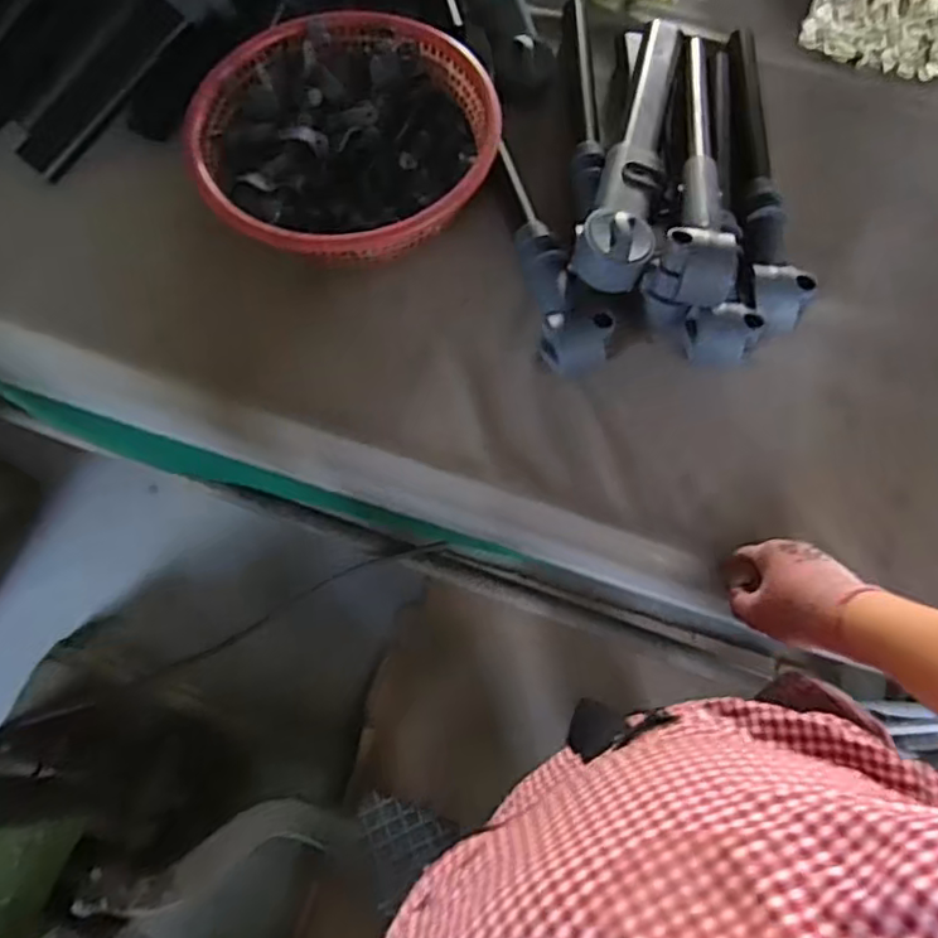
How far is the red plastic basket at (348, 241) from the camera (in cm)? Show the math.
Edges: (183, 136), (501, 136)
Physical size: about 33.1 cm
Size in pixels = 501 - 183 = 318 px
Focal length: about 780 px
Depth = focal length * physical size / size in pixels = 780 * 33.1 / 318 = 81.2 cm
